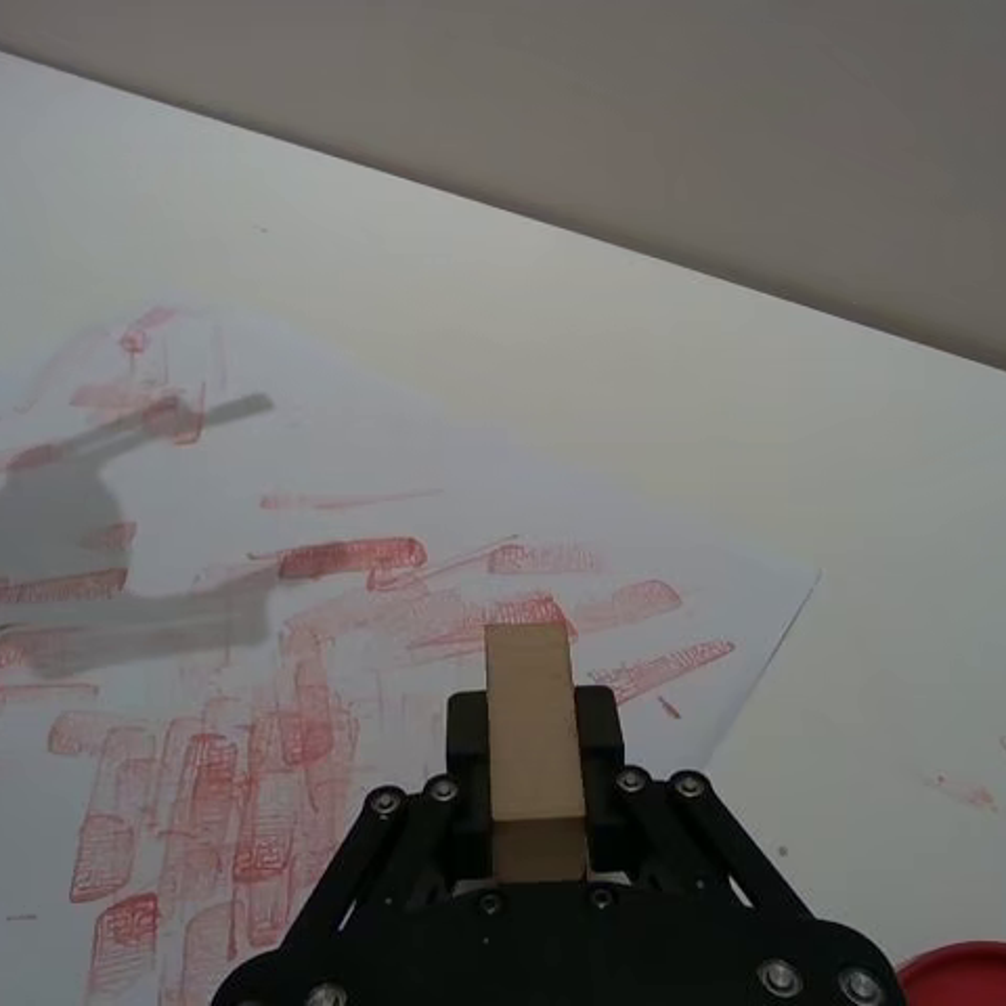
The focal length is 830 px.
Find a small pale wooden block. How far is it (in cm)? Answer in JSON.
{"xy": [531, 740], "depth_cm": 15.1}
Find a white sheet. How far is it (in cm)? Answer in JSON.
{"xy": [531, 485], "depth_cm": 25.9}
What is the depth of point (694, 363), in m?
0.309
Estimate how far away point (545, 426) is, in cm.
28.1
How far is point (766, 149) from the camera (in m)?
0.332
